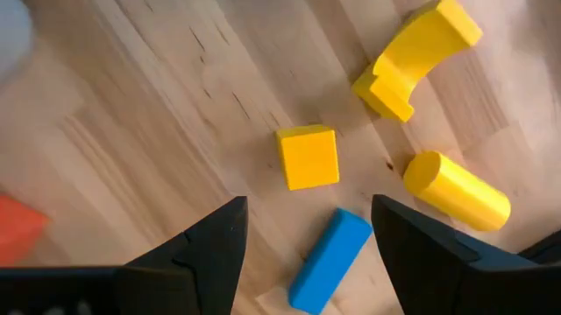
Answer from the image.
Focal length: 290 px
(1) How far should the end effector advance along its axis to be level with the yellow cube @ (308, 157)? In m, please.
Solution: 0.047m
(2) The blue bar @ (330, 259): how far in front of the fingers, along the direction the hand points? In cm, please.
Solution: 5.9cm
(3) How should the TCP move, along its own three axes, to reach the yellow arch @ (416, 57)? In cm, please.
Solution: 6.6cm right / 5.3cm up / 7.8cm forward
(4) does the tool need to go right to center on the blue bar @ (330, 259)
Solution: yes
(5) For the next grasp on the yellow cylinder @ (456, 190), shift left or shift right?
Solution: right
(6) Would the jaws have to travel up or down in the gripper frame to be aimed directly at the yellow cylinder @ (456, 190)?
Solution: down
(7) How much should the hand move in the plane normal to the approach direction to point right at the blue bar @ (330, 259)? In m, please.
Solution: 0.020m right / 0.075m down
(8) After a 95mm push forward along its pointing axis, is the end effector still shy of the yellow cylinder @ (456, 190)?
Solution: no
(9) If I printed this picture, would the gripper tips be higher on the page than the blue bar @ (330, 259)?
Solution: yes
